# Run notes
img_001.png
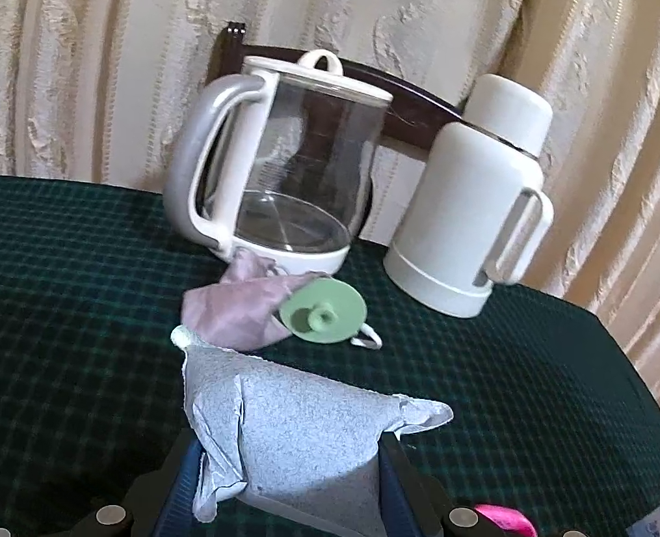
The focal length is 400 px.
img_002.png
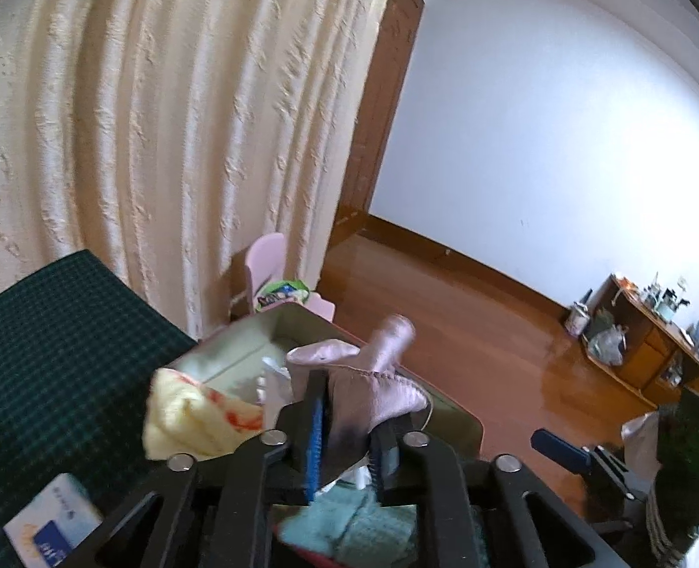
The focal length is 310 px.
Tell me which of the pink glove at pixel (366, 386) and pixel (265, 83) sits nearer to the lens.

The pink glove at pixel (366, 386)

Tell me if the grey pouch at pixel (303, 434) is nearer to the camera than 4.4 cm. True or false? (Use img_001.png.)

False

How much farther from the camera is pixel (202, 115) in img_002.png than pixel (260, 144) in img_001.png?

30 cm

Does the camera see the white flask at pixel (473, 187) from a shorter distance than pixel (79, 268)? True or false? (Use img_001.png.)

False

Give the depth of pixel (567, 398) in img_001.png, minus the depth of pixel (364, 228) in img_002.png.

-225 cm

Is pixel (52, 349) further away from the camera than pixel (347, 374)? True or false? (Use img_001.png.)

False

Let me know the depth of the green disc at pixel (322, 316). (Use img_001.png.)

~28 cm

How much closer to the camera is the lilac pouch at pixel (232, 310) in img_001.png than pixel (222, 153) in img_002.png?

50 cm

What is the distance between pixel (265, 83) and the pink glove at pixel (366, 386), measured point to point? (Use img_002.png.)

~95 cm

